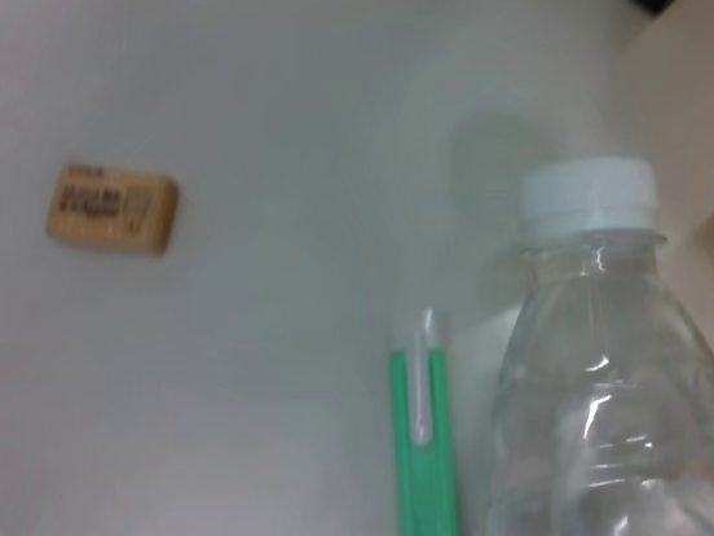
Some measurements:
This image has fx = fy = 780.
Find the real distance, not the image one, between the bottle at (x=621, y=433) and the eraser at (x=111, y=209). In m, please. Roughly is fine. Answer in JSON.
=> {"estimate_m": 0.15}
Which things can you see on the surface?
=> A tan eraser-like block, a green item with a clear tip, and a clear bottle
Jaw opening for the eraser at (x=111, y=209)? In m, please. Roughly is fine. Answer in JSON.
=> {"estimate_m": 0.02}
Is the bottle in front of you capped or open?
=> Capped
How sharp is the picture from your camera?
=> The picture is soft and blurry, so the small printed text is hard to read.
